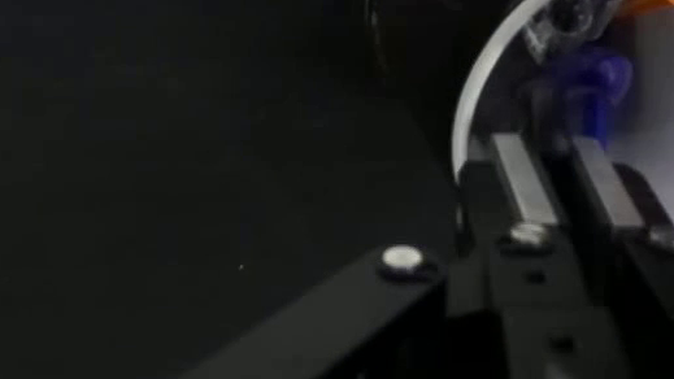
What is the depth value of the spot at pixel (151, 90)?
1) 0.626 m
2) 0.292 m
2
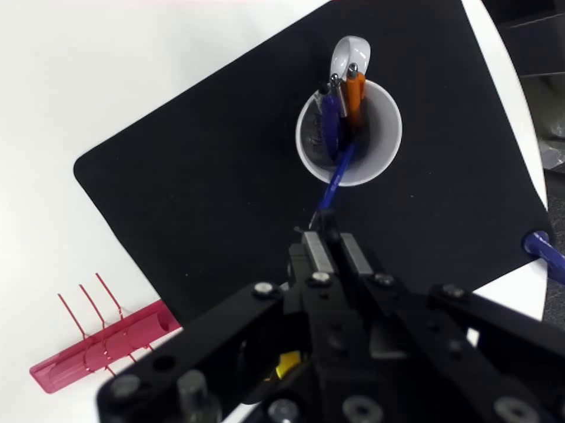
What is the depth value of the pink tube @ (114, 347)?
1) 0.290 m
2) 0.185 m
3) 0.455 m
3
